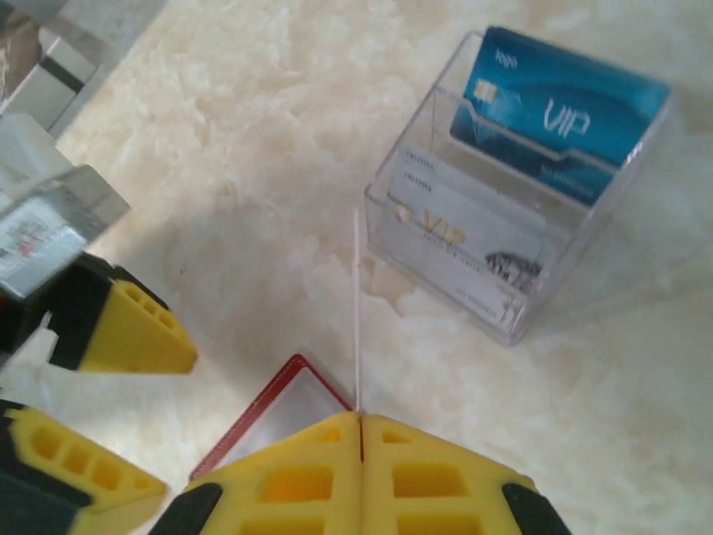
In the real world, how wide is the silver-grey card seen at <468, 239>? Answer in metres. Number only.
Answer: 0.091
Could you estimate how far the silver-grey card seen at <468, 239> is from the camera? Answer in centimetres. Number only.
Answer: 22.0
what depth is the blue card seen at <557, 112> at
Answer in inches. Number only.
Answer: 7.9
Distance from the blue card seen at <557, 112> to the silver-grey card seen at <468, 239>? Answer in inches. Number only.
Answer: 2.8
